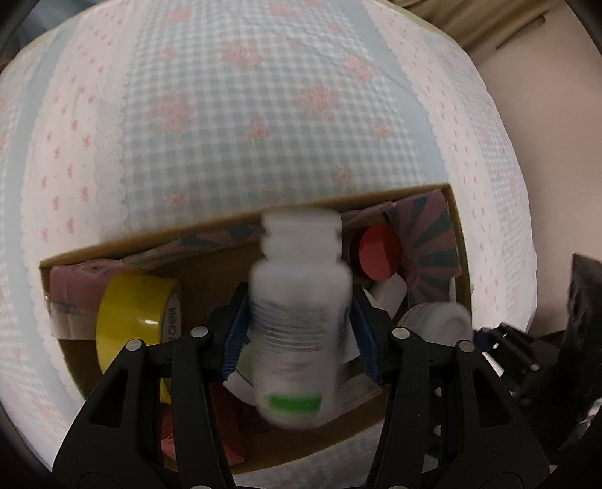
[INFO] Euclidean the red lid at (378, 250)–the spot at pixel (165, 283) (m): 0.16
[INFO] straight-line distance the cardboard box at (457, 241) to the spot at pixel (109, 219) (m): 0.29
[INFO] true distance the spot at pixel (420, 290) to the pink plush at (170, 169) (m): can't see any pink plush
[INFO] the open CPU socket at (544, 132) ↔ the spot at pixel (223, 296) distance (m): not visible
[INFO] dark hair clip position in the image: no dark hair clip in this image
